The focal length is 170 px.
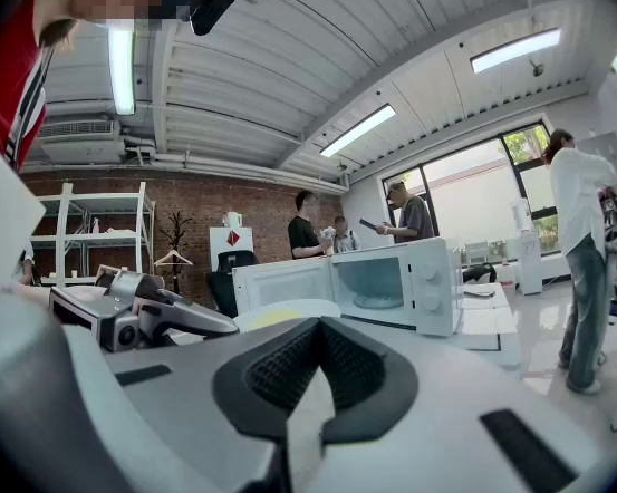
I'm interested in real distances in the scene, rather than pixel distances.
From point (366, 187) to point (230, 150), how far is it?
2.275 metres

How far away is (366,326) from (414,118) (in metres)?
2.407

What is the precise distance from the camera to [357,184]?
2.925m

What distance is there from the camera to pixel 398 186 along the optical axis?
1.230 meters

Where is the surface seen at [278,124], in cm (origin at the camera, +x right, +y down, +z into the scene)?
(-35.5, -134.7, 158.7)

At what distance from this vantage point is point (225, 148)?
181.3 cm

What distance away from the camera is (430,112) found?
4.497 feet

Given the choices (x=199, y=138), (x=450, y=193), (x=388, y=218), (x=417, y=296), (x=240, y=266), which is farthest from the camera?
(x=388, y=218)

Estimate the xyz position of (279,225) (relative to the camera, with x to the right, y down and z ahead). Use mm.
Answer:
(-428, -300, 2438)

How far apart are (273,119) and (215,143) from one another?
0.769 metres

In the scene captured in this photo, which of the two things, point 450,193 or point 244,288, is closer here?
point 244,288

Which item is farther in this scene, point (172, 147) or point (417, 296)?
point (172, 147)

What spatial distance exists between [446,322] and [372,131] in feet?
7.529

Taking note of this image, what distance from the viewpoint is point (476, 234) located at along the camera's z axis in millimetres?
1743

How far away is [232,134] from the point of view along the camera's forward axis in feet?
5.244

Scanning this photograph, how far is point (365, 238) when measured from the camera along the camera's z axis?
2.914 metres

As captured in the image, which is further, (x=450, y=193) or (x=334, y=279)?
(x=450, y=193)

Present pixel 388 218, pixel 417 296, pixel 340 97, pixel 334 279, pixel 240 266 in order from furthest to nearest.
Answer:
pixel 388 218, pixel 340 97, pixel 240 266, pixel 334 279, pixel 417 296

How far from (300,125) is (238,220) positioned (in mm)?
1281

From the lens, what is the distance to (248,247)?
1674 mm

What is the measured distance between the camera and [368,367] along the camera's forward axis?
6.5cm

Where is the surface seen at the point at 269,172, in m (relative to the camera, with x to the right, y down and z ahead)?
(-0.535, -0.989, 2.109)

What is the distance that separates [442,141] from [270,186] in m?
2.623
